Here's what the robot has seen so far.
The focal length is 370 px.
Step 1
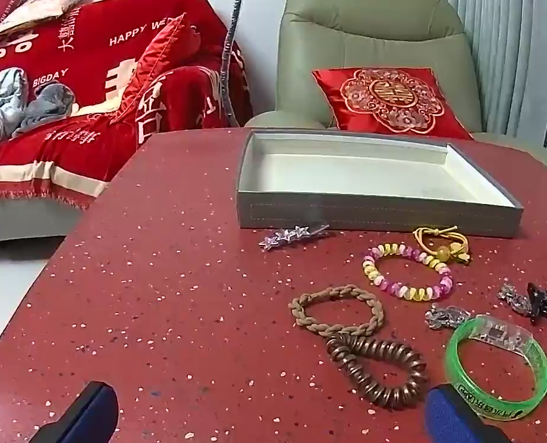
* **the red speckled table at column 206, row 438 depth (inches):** 6.2
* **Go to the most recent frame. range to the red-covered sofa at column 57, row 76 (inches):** 53.8
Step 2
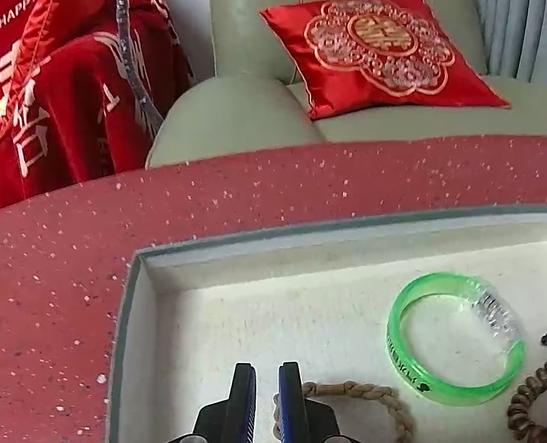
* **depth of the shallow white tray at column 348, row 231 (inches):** 7.8
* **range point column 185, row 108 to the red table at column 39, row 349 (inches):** 17.9
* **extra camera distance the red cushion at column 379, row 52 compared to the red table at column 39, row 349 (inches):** 17.6
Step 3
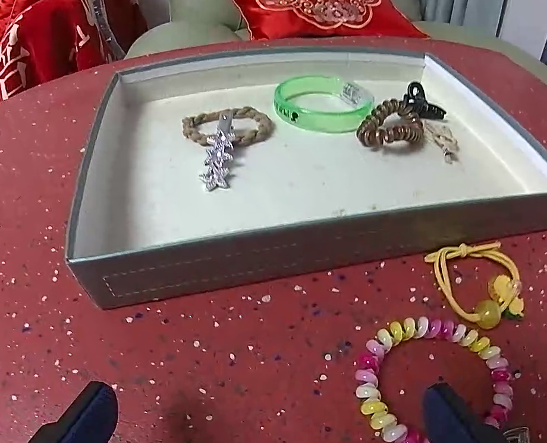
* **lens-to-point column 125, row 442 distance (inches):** 4.5
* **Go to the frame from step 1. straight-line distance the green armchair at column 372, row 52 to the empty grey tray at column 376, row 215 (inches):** 43.3
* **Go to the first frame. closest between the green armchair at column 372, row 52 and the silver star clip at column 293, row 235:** silver star clip
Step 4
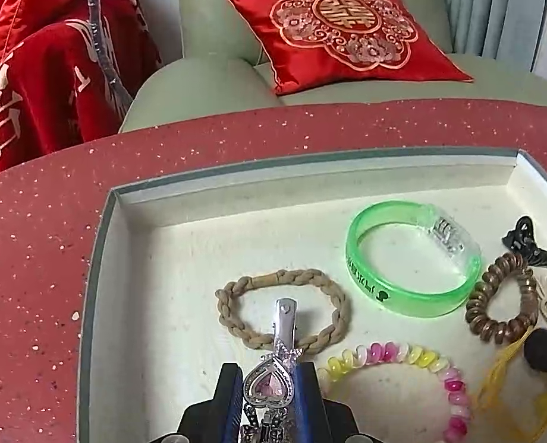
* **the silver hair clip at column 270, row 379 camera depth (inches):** 4.9
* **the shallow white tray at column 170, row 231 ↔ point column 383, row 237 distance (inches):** 5.0
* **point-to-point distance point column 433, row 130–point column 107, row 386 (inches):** 13.0
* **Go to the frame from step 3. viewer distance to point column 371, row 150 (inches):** 9.3
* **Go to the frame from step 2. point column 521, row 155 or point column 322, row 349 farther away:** point column 521, row 155
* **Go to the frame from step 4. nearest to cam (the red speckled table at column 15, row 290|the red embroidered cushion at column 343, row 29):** red speckled table
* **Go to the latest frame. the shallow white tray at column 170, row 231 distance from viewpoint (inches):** 8.5
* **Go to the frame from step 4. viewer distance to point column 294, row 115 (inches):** 13.1
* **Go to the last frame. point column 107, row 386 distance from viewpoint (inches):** 5.0
